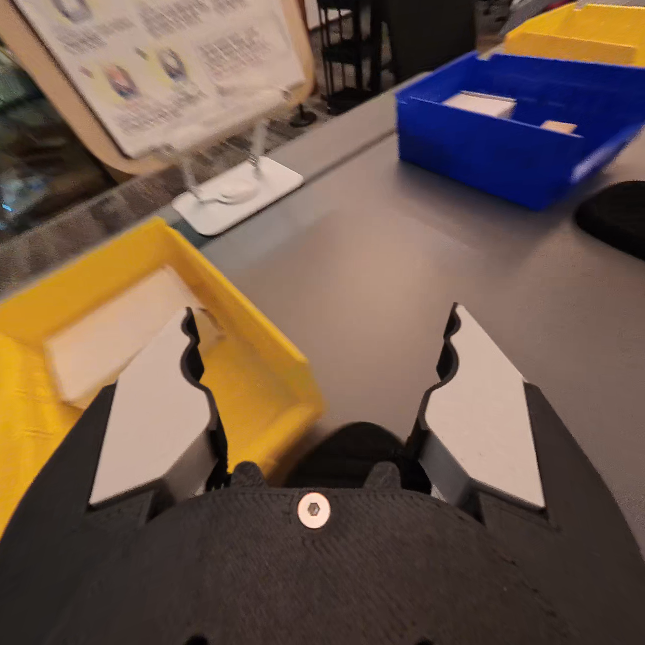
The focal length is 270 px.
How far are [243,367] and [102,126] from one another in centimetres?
32.8

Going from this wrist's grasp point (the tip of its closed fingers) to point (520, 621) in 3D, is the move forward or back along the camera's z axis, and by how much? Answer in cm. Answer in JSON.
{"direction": "back", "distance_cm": 11.4}

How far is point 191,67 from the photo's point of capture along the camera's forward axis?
0.34 meters

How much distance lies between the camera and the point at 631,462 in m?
0.22

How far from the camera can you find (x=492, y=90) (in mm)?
497

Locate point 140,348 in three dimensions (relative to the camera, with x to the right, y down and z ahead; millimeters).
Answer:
(-190, 28, 284)

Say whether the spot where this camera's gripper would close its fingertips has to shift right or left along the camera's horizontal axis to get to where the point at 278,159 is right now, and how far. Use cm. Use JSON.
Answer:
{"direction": "left", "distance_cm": 9.4}

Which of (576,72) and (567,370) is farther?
(576,72)

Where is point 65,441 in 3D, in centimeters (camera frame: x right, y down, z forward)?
(-6.3, 2.9, 6.7)

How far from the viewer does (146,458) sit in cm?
6.3

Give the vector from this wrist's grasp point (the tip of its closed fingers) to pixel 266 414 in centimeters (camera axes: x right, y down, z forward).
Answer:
(-5.8, 11.0, 12.8)

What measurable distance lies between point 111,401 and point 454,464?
92 millimetres

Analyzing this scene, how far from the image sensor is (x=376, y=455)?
0.761ft

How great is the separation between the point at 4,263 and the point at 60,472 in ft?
9.35

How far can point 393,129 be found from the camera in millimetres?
589

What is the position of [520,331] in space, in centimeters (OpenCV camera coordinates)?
(21.4, 1.0, 29.3)

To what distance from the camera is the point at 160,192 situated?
2.09 m

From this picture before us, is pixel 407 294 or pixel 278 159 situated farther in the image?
pixel 278 159

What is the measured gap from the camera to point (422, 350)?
0.30 metres

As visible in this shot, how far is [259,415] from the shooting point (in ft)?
0.93

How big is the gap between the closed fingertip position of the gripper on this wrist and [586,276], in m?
0.35

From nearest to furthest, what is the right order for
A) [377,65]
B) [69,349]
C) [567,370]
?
[567,370] → [69,349] → [377,65]

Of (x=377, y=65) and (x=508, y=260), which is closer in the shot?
(x=508, y=260)

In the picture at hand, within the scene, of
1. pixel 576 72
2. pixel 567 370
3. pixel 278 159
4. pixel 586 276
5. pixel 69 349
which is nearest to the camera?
pixel 567 370

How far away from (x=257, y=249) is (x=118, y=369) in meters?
0.25

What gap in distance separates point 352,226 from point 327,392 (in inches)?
10.66

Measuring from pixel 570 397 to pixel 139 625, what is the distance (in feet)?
1.09
